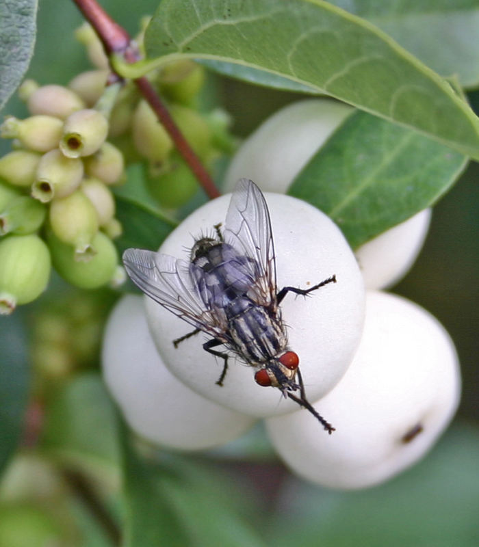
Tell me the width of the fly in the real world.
9 millimetres

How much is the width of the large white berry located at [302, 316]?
12 millimetres

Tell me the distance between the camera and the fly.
66 millimetres

